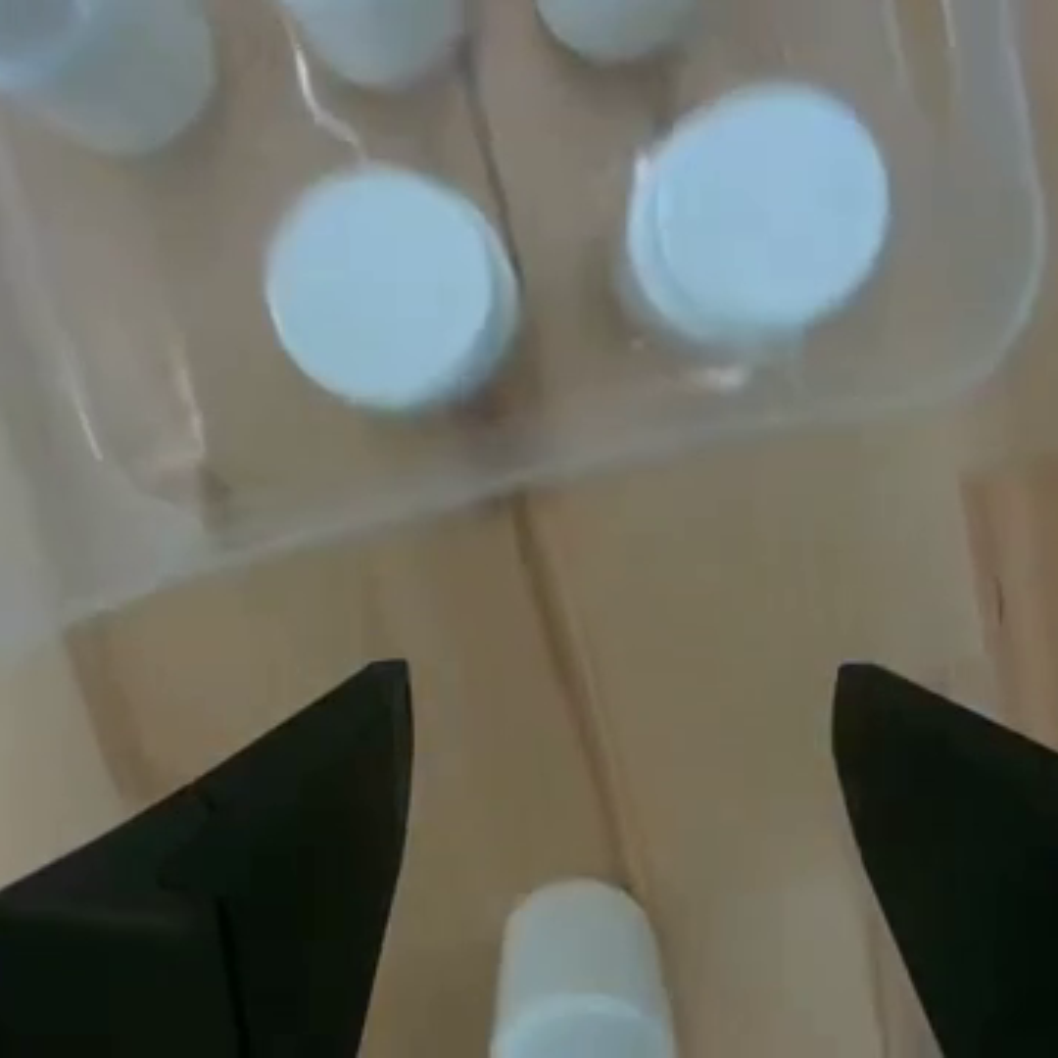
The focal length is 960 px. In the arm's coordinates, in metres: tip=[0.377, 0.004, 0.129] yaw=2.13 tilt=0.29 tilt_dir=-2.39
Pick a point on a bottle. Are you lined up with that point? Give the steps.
Bottle: pixel (104, 63)
Going straight down, the gripper lands at: (613, 583)
Offset right in the image ≈ -0.092 m
Offset up in the image ≈ 0.101 m
Image right, in the arm's axes = (cos(yaw), sin(yaw)) = (cos(2.13), sin(2.13)) = (-0.531, 0.848)
Image up, in the arm's axes = (-sin(yaw), cos(yaw)) = (-0.848, -0.531)
Move = offset right × image right + offset up × image up = -0.092 × (-0.531, 0.848) + 0.101 × (-0.848, -0.531) = (-0.037, -0.132) m
New position = tip + move = (0.377, 0.004) + (-0.037, -0.132) = (0.340, -0.128) m
Distance to move = √((-0.037)² + (-0.132)²) = 0.137 m
Lined up (within 0.02 m)? 0.137 ≥ 0.02, so no
